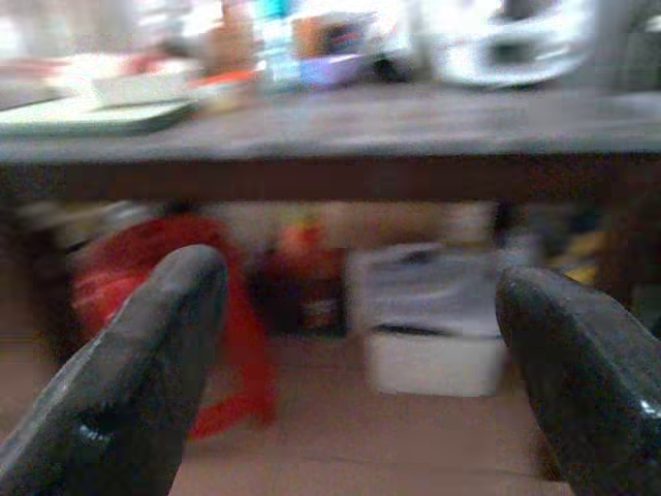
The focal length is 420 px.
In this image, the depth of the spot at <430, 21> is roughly 0.950 metres.
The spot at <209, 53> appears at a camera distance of 1.003 metres.
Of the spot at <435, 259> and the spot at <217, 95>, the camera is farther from the spot at <435, 259>.
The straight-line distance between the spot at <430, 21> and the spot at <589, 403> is 1.050 metres.
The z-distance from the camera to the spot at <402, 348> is 0.958 metres.
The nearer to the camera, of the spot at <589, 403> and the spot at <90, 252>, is the spot at <589, 403>.
